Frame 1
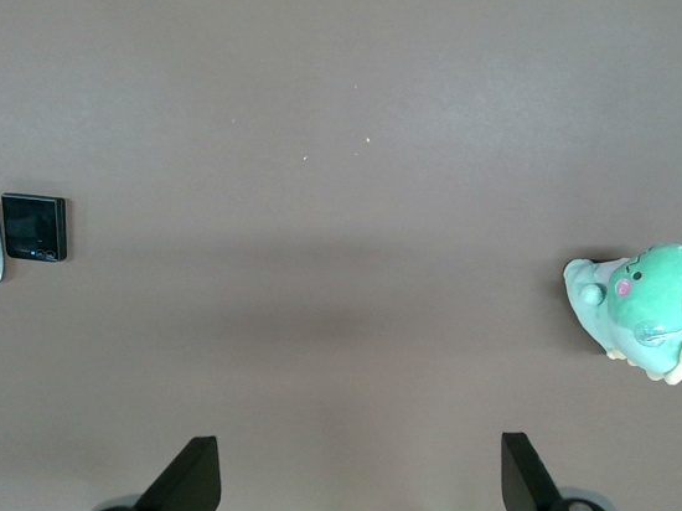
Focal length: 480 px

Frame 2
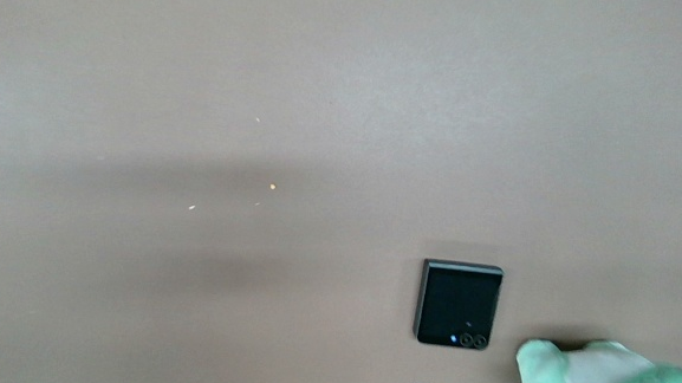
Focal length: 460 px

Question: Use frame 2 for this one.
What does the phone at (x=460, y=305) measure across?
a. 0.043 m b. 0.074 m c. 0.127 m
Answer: b

